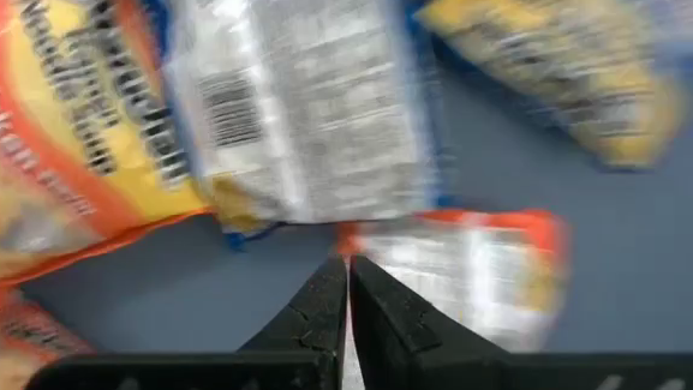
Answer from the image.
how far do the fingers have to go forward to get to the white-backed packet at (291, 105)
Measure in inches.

Around 3in

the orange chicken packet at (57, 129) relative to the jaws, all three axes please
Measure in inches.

Left 4in, then up 1in, then forward 2in

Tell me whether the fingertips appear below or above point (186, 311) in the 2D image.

Above

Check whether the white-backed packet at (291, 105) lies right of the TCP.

No

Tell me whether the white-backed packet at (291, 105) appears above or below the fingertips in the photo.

Above

